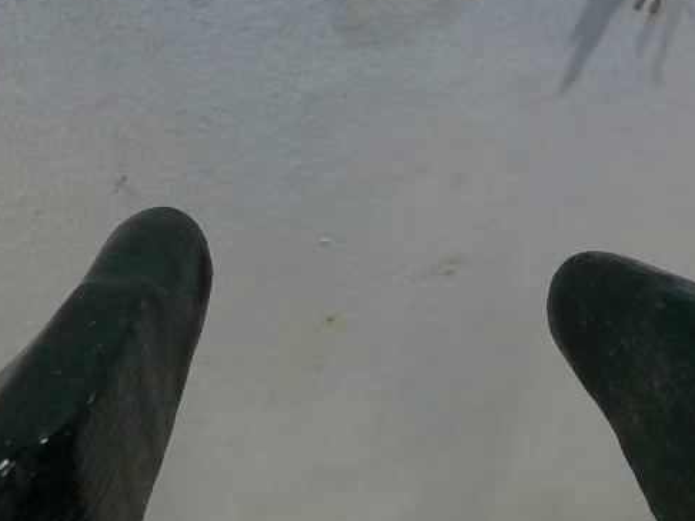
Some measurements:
Relative to the camera, the surface at (99, 19) sits at a depth of 0.207 m.
Looking through the camera, the surface at (416, 19) is about 0.243 m away.
The estimated depth of the surface at (438, 291) from the camera is 0.355 m.
